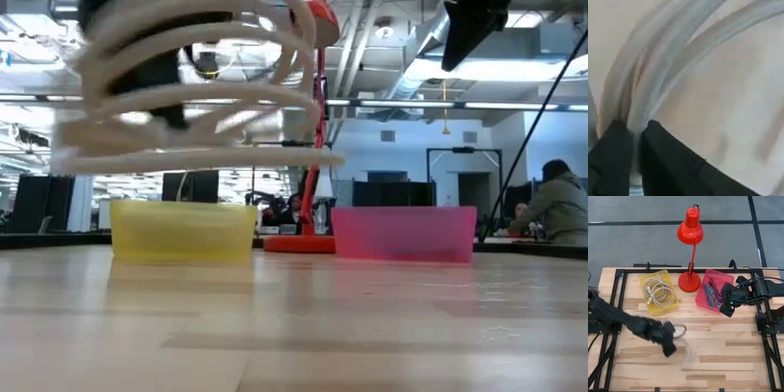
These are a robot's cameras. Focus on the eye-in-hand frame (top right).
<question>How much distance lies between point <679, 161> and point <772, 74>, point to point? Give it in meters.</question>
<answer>Straight line: 0.211 m.</answer>
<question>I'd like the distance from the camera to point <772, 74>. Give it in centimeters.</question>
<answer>Around 27.4 cm.</answer>
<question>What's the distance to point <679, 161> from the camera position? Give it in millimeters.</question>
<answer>I'd estimate 77 mm.</answer>
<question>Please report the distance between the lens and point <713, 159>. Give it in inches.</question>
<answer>Around 9.7 in.</answer>
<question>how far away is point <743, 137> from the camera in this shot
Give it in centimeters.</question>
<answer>The depth is 26.1 cm.</answer>
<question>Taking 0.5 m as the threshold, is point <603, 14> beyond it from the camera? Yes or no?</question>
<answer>no</answer>
